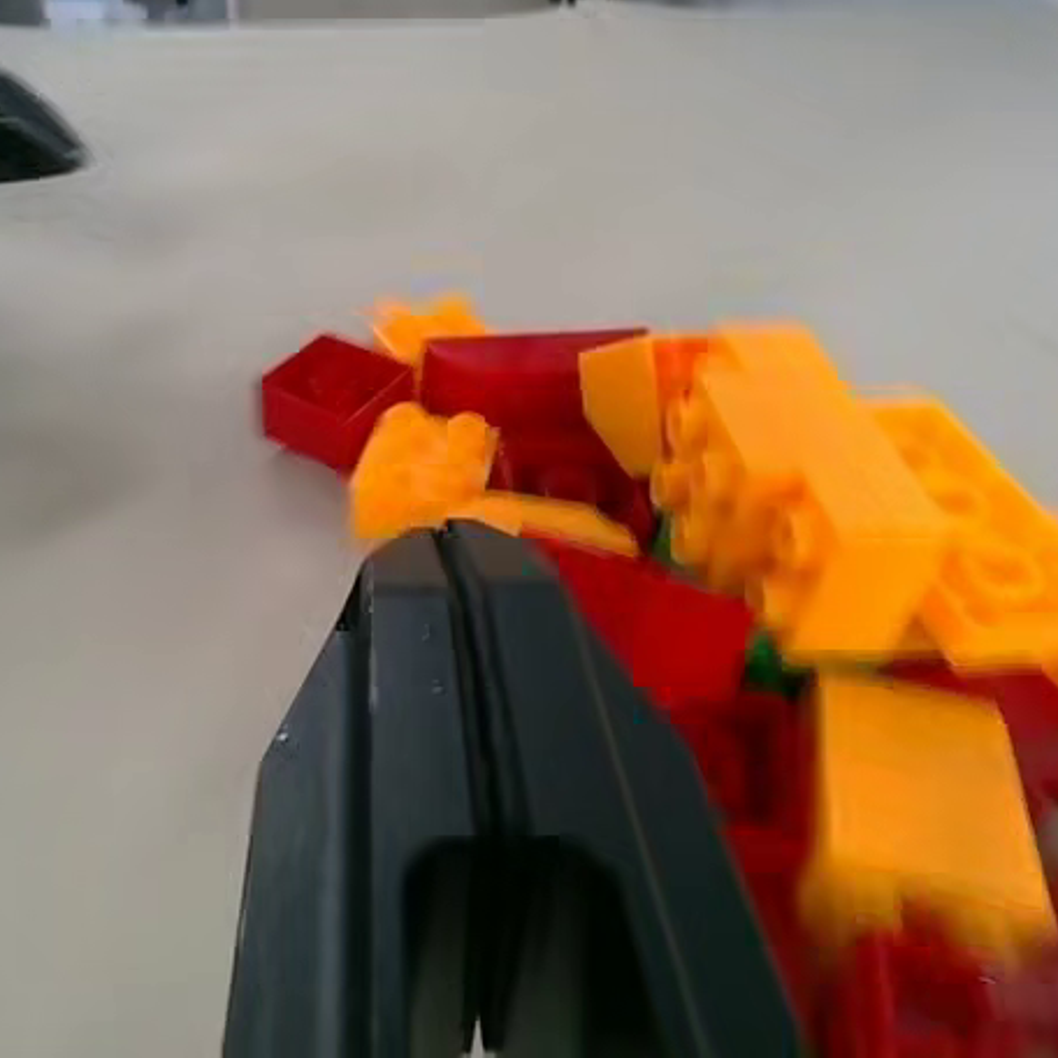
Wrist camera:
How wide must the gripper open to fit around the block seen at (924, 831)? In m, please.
0.03 m
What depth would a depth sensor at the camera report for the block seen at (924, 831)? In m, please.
0.13 m
